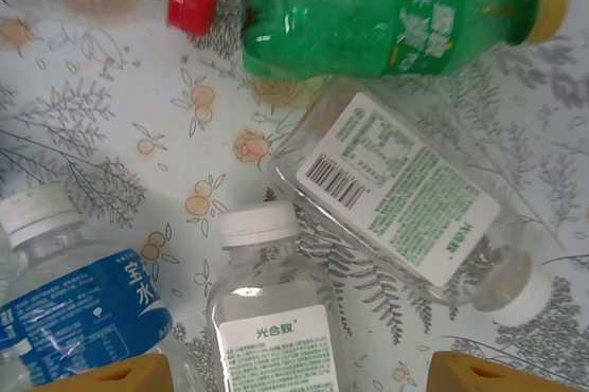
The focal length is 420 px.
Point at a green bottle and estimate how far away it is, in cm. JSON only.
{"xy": [368, 23], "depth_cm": 18.4}
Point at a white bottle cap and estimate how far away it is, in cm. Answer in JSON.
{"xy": [43, 209], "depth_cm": 18.5}
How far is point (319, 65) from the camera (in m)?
0.200
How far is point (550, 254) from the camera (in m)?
0.256
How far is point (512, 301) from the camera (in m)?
0.211
